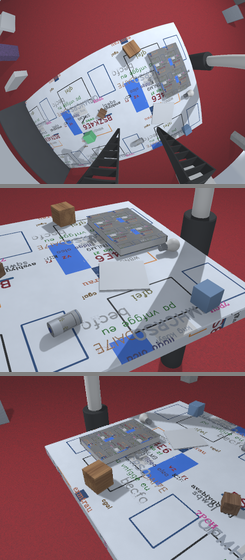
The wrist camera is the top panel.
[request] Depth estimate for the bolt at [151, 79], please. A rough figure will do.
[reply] Approx. 0.38 meters.
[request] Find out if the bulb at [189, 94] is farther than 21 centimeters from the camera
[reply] Yes.
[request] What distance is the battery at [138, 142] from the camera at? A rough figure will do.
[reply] Approx. 0.42 meters.
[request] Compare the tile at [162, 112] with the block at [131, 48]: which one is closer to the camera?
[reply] The block.
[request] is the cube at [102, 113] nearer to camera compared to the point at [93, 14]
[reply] Yes.
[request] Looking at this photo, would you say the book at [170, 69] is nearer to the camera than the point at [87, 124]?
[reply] Yes.
